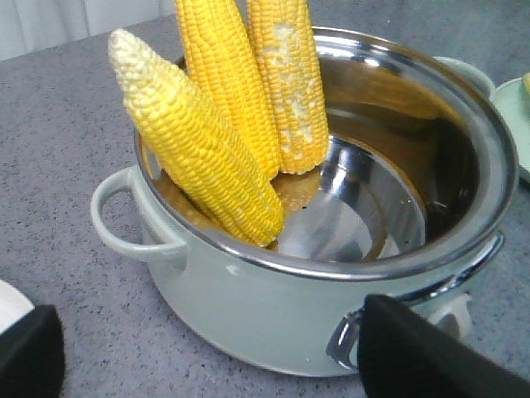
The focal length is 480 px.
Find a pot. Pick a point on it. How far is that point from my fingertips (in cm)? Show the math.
Where the fingertips would meet: at (210, 331), depth ~ 12.0 cm
Pot: at (396, 217), depth ~ 37.1 cm
Forward = object depth - fingertip depth = 37.1 - 12.0 = 25.1 cm
Right of the fingertips ~ 14.4 cm
Down from the fingertips ~ -2.6 cm
Straight-line distance = sqrt(forward**2 + right**2 + down**2) = sqrt(25.1**2 + 14.4**2 + (-2.6)**2) = 29.1 cm
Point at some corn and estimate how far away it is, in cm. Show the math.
Location: (198, 149)
Edge pixels: (160, 162), (220, 113)
Size in the image = sqrt((220 - 160)**2 + (162 - 113)**2) = 77 px
Actual size ~ 4.4 cm
Depth = focal length * actual size / size in the image = 480 * 4.4 / 77 = 27.4 cm
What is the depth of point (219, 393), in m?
0.332
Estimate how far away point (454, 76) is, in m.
0.339
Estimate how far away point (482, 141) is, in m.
0.305
